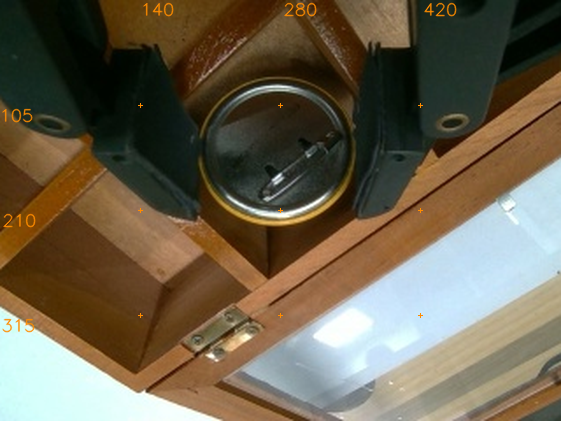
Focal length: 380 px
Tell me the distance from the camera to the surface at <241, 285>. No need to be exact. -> 5 in
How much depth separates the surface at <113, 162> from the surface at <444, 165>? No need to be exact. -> 1 in
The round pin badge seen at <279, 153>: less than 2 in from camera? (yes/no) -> no
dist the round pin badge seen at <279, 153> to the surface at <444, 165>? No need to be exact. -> 2 in
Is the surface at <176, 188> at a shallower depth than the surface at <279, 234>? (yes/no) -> yes
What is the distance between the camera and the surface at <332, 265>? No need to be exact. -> 5 in
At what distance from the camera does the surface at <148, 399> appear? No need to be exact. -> 9 in
